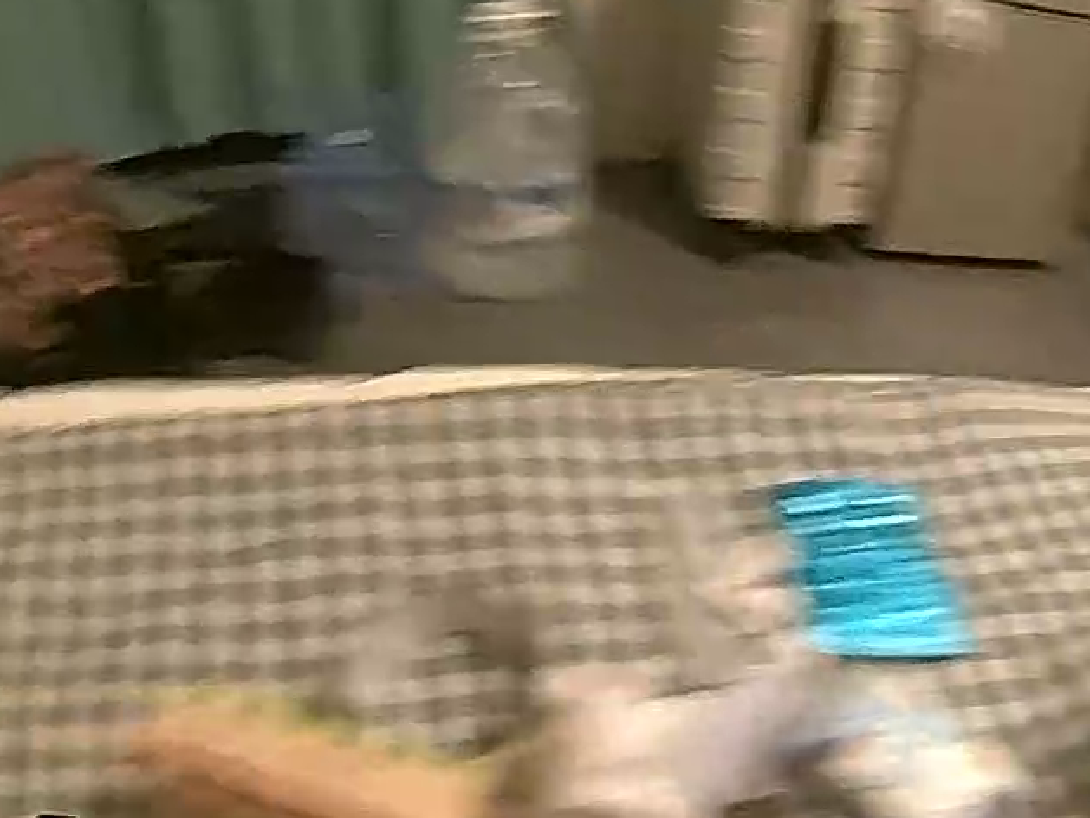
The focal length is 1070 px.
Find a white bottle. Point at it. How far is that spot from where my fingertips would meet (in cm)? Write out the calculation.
Where the fingertips would meet: at (554, 802), depth ≈ 13.1 cm
White bottle: at (512, 163), depth ≈ 144.8 cm
Ahead = object depth - fingertip depth = 144.8 - 13.1 = 131.7 cm
Right of the fingertips ≈ -6.2 cm
Down from the fingertips ≈ -54.1 cm
Total distance = sqrt(ahead^2 + right^2 + down^2) = sqrt(131.7^2 + (-6.2)^2 + (-54.1)^2) = 142.5 cm
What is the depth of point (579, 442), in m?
0.480
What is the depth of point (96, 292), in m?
1.423
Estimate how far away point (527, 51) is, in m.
1.396
